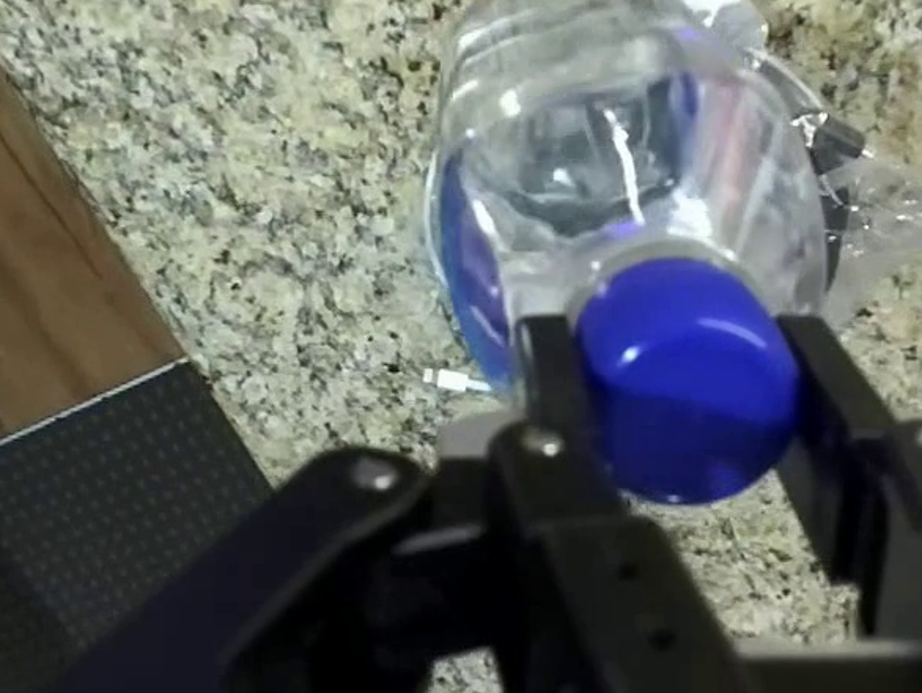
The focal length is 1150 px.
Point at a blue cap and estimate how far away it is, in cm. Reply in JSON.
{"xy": [693, 367], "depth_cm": 15.3}
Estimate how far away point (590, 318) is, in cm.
16.2
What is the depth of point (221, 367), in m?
0.49
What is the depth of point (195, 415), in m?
1.42
